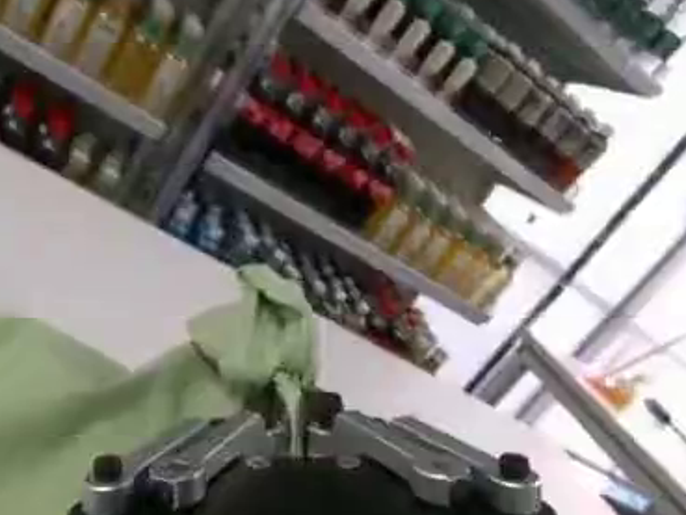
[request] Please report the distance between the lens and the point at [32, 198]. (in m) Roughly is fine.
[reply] 0.45 meters
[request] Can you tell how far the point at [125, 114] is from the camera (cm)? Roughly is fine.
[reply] 117 centimeters
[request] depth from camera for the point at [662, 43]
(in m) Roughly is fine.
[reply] 1.60 meters
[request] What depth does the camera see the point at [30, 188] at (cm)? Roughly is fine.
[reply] 46 centimeters
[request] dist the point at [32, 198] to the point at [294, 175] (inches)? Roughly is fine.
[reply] 38 inches
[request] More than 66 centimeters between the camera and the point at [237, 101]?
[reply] yep
